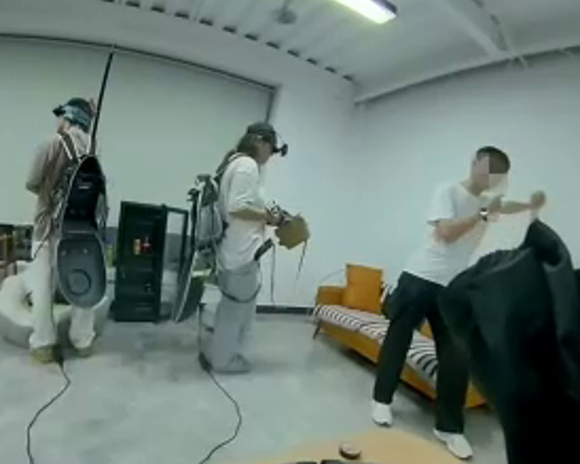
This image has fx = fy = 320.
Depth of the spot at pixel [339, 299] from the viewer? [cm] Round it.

280 cm

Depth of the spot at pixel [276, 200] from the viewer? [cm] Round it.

345 cm

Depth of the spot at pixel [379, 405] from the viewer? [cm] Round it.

151 cm

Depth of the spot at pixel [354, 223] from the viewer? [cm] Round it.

354 cm

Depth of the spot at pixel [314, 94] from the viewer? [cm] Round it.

358 cm

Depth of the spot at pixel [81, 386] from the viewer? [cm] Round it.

141 cm

